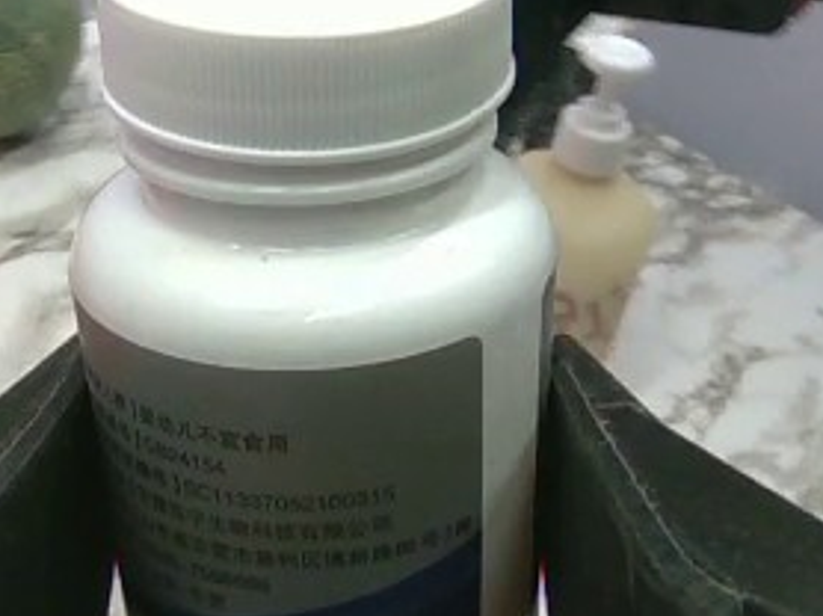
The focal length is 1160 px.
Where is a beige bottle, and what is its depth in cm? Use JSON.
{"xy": [602, 211], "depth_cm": 50.4}
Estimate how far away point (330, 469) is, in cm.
10.4
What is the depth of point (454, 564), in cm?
11.5
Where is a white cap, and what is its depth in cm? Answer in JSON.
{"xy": [333, 34], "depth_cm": 9.2}
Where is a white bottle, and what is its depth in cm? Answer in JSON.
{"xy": [312, 262], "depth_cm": 10.1}
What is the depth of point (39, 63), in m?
0.632
